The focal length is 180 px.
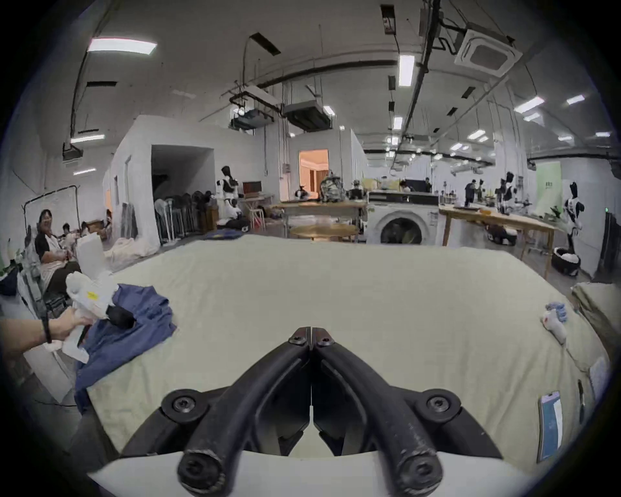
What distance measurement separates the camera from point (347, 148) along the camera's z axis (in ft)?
18.915

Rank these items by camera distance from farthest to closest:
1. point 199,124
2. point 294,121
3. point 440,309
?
point 294,121 → point 199,124 → point 440,309

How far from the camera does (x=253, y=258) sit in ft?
2.671

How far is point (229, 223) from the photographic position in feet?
12.232

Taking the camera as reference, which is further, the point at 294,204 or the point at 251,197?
the point at 251,197

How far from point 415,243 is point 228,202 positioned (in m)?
3.774

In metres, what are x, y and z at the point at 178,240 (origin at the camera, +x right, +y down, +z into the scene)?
(-3.265, -0.196, 3.814)

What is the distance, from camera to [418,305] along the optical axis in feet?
1.391

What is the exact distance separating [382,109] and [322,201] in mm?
8306

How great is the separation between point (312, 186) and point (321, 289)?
6.927m

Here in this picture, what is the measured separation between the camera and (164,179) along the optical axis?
4.899 metres

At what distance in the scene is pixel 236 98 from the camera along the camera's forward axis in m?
3.582

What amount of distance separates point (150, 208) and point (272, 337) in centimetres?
439.4

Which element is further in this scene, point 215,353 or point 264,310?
point 264,310

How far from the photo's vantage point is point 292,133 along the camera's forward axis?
6.276m

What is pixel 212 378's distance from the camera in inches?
9.61

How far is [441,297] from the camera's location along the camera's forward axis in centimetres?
43.9

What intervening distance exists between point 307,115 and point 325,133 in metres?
1.297

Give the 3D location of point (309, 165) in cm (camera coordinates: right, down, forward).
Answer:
(-3.8, -322.4, 669.6)

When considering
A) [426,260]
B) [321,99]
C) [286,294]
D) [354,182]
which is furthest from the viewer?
[321,99]

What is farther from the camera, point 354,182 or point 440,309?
point 354,182

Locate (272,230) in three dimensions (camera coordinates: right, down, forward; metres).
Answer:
(-0.896, -0.424, 4.282)

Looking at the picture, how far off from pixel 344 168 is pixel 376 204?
5286 mm
